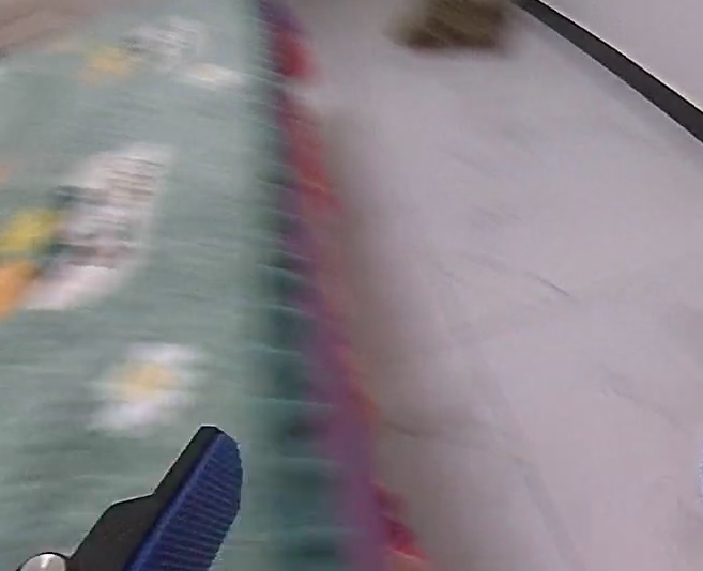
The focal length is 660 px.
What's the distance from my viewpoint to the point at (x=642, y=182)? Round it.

135cm from the camera.

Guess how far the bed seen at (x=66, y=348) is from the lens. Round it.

Somewhere near 46cm.

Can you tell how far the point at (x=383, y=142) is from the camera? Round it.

Roughly 166cm.

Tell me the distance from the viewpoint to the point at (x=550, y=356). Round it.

About 103cm.

